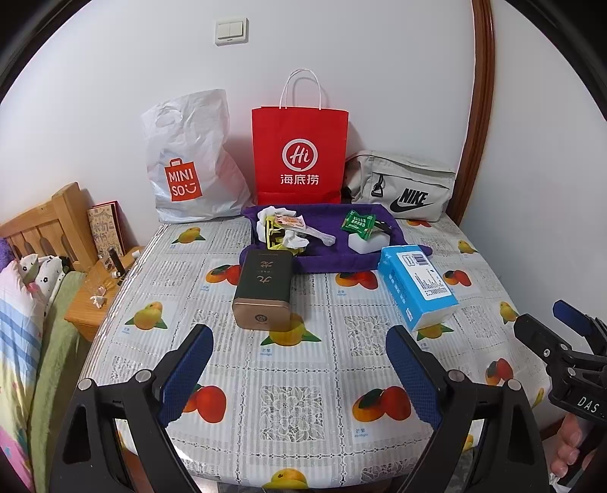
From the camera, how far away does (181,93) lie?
468 millimetres

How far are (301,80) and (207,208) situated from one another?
16.94 inches

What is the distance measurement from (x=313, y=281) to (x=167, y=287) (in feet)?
0.918

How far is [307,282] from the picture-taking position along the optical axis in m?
0.425

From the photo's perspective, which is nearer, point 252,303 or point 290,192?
point 252,303

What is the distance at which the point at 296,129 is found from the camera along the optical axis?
0.481m

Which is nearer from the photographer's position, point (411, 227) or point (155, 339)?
point (155, 339)

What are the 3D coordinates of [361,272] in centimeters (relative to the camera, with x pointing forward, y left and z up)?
(44.8, -12.1, -1.8)

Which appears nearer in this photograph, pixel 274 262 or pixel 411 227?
pixel 274 262

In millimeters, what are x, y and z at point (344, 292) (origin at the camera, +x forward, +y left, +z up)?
(411, -81, -52)

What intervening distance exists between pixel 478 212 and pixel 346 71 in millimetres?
647

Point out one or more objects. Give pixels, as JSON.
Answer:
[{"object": "small wooden bedside stand", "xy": [88, 304]}, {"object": "plain white wall", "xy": [341, 57]}, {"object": "cream two-rocker light switch", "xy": [231, 32]}, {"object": "light wooden slatted headboard", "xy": [45, 224]}]

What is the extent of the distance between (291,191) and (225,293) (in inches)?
12.88

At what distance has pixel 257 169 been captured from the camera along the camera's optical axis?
548 mm

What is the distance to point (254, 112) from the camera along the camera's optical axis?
0.451 metres

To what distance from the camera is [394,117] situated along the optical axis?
565 millimetres

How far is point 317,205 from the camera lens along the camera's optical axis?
1.895ft

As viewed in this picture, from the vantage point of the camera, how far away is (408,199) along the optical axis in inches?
22.79
